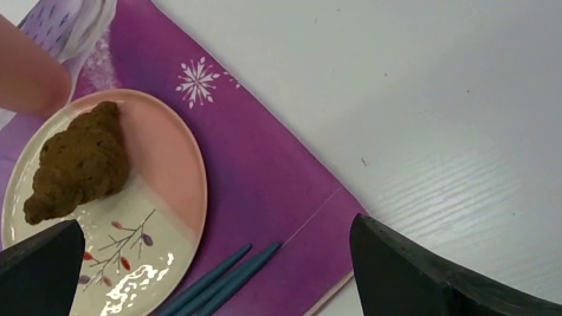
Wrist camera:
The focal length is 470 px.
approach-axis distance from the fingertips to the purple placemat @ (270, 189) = 5 inches
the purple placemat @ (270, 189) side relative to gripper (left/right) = right
